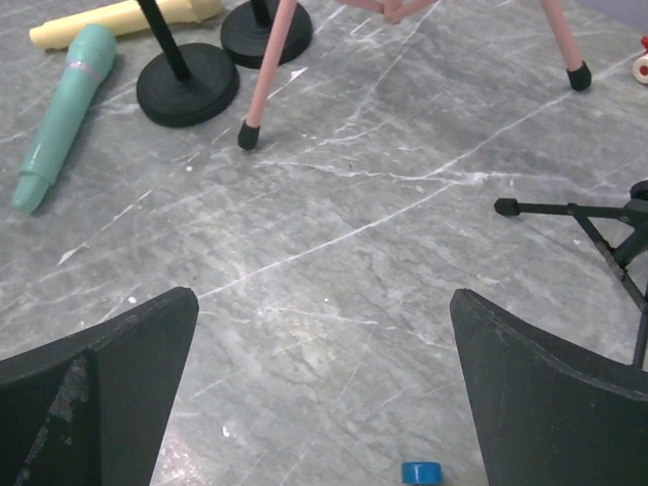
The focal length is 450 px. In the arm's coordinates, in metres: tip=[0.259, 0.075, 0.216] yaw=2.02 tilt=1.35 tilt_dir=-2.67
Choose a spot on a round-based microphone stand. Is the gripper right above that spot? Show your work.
Round-based microphone stand: at (189, 79)
Where the gripper would land: (357, 399)
Error right in the image ≈ -0.176 m
Error up in the image ≈ 0.330 m
Image right, in the arm's axes = (cos(yaw), sin(yaw)) = (cos(2.02), sin(2.02)) = (-0.434, 0.901)
Image up, in the arm's axes = (-sin(yaw), cos(yaw)) = (-0.901, -0.434)
Move = error right × image right + error up × image up = -0.176 × (-0.434, 0.901) + 0.330 × (-0.901, -0.434) = (-0.221, -0.302) m
Target = tip + move = (0.259, 0.075) + (-0.221, -0.302) = (0.038, -0.227) m
Length of the move = √((-0.221)² + (-0.302)²) = 0.374 m
Lined up (within 0.02 m)? 0.374 ≥ 0.02, so no
